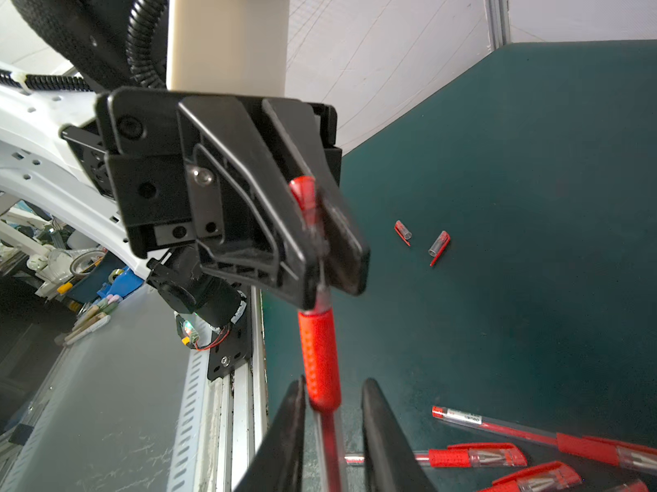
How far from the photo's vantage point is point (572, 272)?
262 mm

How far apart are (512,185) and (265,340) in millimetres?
384

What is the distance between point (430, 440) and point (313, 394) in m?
0.196

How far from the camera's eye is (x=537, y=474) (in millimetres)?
188

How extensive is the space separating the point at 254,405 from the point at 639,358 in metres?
0.350

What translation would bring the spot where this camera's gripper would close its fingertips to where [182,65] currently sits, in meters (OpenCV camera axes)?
(-0.061, -0.118, 0.017)

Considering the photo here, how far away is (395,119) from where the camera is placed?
26.94 inches

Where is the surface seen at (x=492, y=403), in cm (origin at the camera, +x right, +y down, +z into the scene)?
(13.3, 11.9, 22.7)

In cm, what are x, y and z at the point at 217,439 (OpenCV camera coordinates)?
(-12.6, 20.6, 31.9)

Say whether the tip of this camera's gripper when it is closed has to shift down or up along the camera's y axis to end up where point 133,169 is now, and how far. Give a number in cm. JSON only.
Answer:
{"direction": "up", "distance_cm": 8.0}

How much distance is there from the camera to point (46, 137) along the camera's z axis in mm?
237

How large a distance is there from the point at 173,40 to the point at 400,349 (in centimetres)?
28.9

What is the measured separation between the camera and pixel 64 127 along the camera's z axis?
9.29 inches

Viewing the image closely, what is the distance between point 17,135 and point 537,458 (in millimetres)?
485

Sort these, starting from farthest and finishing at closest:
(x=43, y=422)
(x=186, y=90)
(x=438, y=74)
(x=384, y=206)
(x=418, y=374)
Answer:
1. (x=438, y=74)
2. (x=43, y=422)
3. (x=384, y=206)
4. (x=418, y=374)
5. (x=186, y=90)

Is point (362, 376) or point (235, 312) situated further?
point (235, 312)

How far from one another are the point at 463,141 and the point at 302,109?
1.453 ft

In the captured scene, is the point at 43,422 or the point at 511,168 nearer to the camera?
the point at 511,168

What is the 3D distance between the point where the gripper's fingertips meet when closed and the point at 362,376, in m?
0.213

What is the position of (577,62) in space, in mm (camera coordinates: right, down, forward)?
(429, -295, 472)

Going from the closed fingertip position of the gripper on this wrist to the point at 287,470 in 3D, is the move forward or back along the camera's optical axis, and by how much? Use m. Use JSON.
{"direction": "back", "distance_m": 0.034}

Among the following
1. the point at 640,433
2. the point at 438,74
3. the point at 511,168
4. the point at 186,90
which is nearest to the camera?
the point at 186,90

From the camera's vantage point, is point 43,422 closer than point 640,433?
No

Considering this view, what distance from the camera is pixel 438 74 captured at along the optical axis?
65.8 cm

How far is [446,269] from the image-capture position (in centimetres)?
32.7

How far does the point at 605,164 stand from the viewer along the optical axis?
0.318 m

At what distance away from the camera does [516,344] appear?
0.246 m
